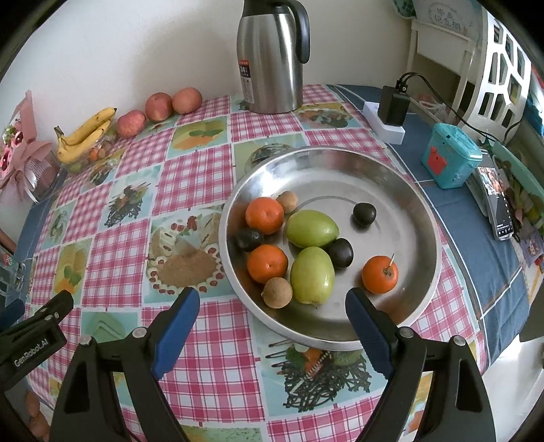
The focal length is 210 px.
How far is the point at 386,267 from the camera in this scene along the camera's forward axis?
0.163 metres

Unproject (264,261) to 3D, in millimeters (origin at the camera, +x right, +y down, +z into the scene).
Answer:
(-6, 24, 179)

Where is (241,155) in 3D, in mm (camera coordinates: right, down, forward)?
(-46, -119, 301)

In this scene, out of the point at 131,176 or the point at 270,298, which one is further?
the point at 131,176

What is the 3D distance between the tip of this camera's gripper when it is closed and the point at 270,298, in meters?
0.037

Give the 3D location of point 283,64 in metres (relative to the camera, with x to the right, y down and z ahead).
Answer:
(0.022, -0.303, 0.282)

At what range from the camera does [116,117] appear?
0.395m

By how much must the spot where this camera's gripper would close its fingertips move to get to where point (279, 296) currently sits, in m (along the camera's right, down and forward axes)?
(0.005, 0.014, 0.032)

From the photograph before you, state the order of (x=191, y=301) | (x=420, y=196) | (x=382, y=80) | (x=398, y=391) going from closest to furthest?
(x=398, y=391) < (x=191, y=301) < (x=420, y=196) < (x=382, y=80)

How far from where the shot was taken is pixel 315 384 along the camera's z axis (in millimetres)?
144

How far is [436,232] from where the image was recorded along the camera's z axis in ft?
0.564

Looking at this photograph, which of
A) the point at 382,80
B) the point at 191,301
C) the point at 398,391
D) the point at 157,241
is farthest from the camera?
the point at 382,80

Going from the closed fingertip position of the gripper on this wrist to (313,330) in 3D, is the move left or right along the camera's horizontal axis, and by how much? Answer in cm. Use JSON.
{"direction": "right", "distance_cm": 3.3}

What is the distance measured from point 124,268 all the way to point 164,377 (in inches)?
5.71

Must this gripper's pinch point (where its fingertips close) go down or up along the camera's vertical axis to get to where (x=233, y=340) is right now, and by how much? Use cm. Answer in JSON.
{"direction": "down", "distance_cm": 6.1}

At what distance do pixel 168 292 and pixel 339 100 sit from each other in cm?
49.5

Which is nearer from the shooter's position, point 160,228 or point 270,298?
point 270,298

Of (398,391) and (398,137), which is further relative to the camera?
(398,137)

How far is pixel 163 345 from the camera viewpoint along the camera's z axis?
0.210ft

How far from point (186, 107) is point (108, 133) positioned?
0.223 meters

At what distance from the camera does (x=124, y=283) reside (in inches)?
8.13

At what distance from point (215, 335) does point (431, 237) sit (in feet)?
0.793

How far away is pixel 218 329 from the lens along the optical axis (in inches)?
6.99

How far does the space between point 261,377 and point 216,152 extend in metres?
0.315

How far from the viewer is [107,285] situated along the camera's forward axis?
205 mm

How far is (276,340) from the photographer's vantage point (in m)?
0.169

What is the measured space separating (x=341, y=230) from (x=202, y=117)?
0.377 metres
